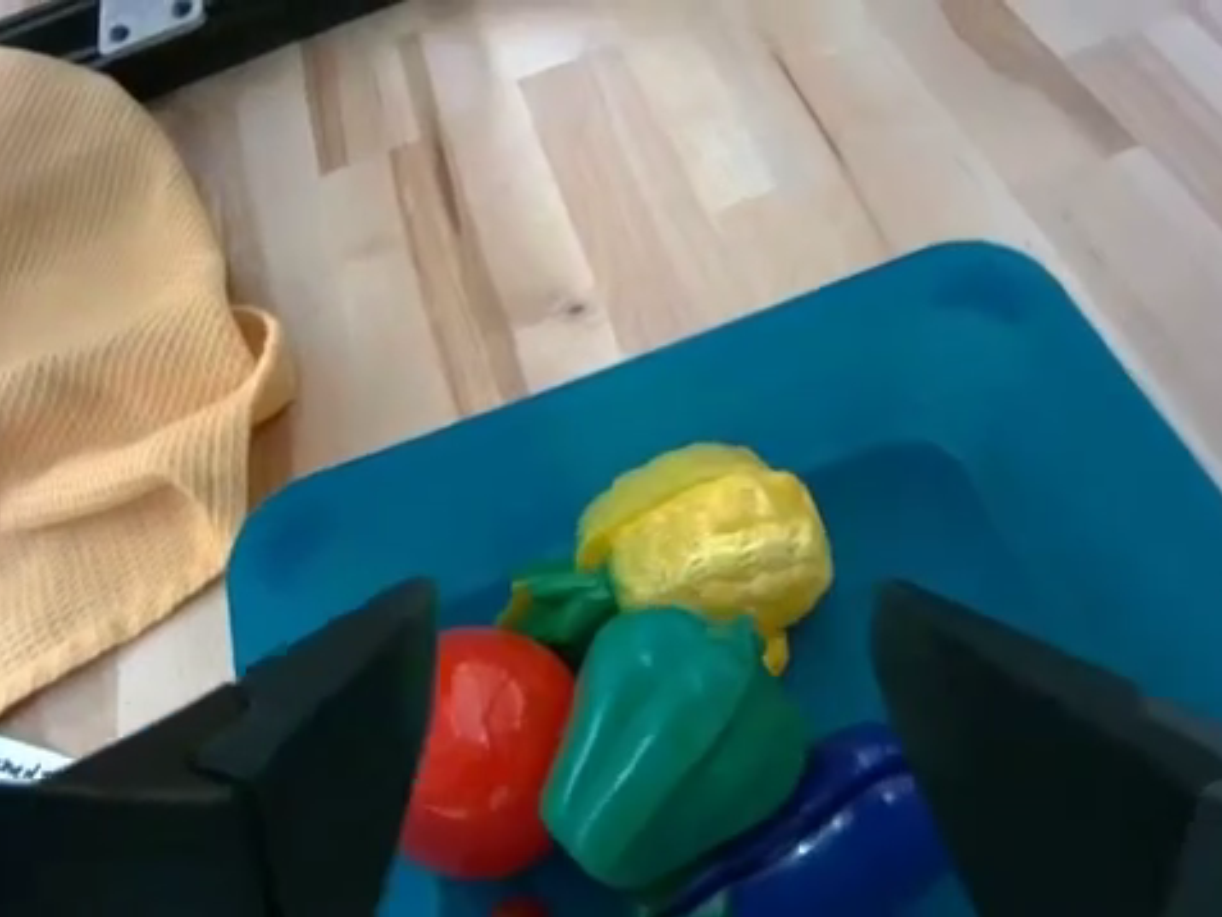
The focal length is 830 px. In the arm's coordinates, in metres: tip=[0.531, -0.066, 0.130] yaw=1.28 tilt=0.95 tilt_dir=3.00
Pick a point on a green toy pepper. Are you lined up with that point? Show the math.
Green toy pepper: at (685, 738)
Going straight down, the gripper lands at: (699, 731)
Error right in the image ≈ -0.003 m
Error up in the image ≈ -0.001 m
Image right, in the arm's axes = (cos(yaw), sin(yaw)) = (cos(1.28), sin(1.28)) = (0.287, 0.958)
Image up, in the arm's axes = (-sin(yaw), cos(yaw)) = (-0.958, 0.287)
Move = error right · image right + error up · image up = -0.003 · (0.287, 0.958) + (-0.001) · (-0.958, 0.287) = (0.000, -0.003) m
Goal = tip + move = (0.531, -0.066) + (0.000, -0.003) = (0.531, -0.069) m
Length of the move = √(0.000² + (-0.003)²) = 0.003 m
Lined up (within 0.02 m)? 0.003 < 0.02, so yes
